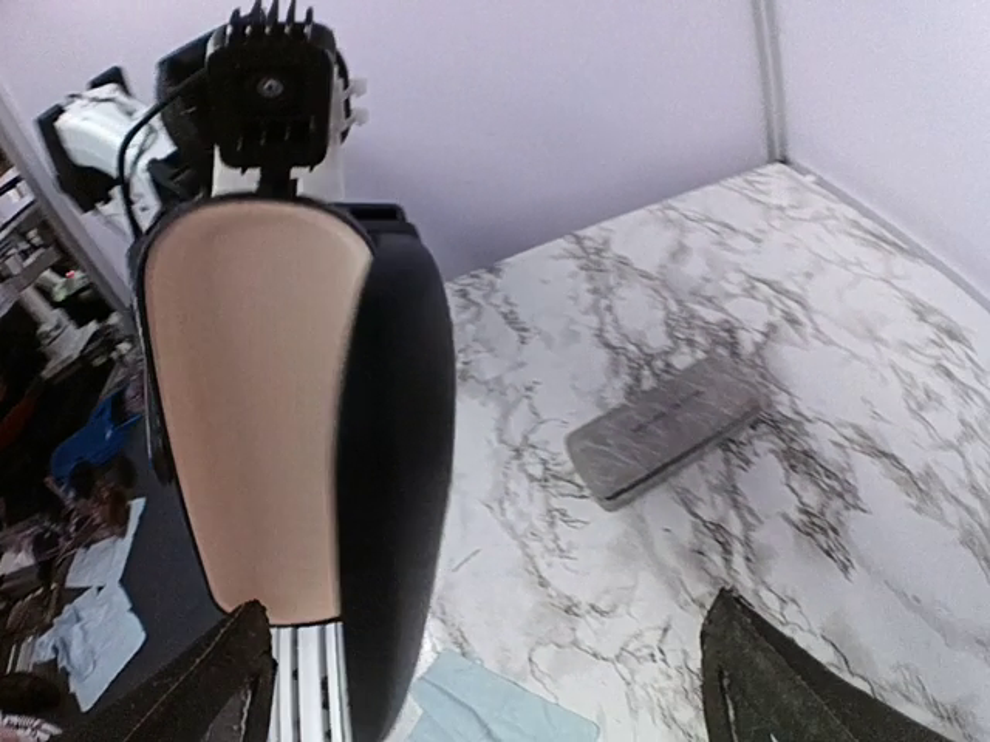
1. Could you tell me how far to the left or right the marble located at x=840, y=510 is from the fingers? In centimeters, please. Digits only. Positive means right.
26.8
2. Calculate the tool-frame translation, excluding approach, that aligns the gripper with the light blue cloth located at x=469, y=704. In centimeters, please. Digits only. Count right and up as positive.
(-0.9, -26.5)
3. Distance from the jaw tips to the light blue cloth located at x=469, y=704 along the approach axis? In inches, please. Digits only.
5.0
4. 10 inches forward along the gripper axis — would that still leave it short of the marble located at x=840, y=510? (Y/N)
N
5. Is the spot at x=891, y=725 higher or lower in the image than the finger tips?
lower
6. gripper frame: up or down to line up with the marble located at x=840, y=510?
down
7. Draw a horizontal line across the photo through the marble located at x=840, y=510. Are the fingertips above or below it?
below
